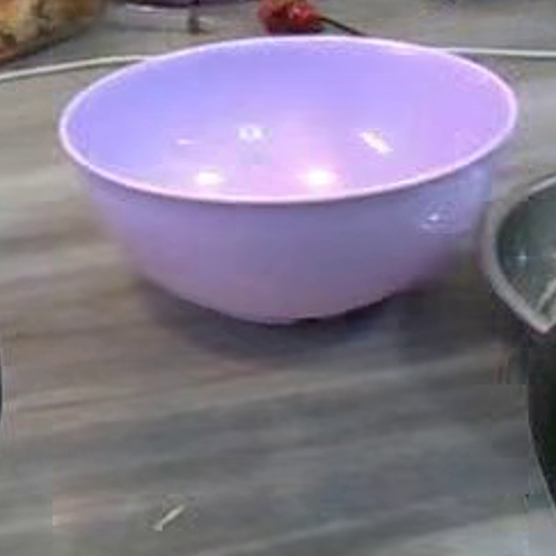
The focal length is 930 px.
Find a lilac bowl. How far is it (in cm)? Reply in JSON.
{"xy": [284, 161], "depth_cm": 34.6}
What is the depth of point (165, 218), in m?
0.252
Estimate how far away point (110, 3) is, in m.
0.652
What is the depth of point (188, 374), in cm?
28.5
